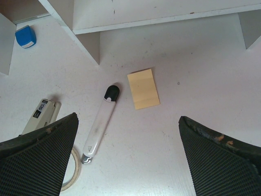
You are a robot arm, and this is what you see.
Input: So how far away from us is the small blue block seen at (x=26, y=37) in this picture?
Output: 40.5 centimeters.
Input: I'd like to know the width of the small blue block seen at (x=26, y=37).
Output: 4.9 centimeters.
